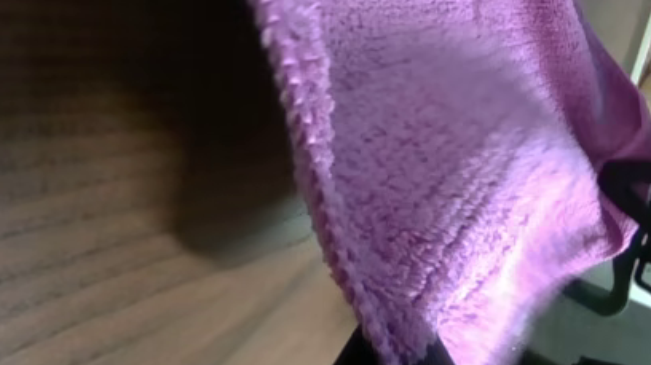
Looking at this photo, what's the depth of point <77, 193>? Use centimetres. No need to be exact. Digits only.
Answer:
11
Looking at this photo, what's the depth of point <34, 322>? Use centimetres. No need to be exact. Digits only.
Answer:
11
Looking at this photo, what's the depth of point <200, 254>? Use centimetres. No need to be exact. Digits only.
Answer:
14
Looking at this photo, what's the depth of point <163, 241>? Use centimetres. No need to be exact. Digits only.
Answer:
13
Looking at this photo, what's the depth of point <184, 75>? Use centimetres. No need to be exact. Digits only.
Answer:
12
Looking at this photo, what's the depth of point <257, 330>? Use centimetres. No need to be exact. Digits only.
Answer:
18
